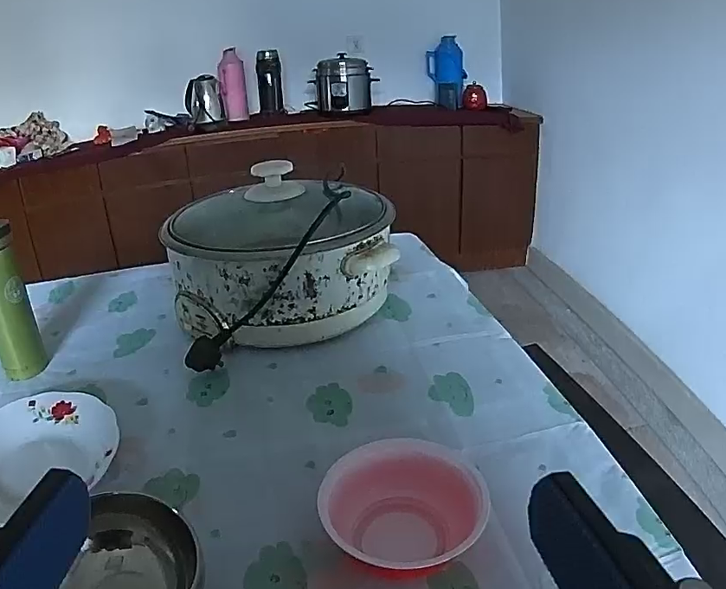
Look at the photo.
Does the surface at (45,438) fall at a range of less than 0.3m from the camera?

no

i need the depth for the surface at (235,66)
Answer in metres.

It's about 2.27m away.

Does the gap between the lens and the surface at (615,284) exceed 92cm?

yes

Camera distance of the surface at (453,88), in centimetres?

Roughly 255cm.

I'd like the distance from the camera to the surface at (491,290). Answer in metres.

2.51m or so.

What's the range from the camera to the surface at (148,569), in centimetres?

The surface at (148,569) sits about 30cm away.

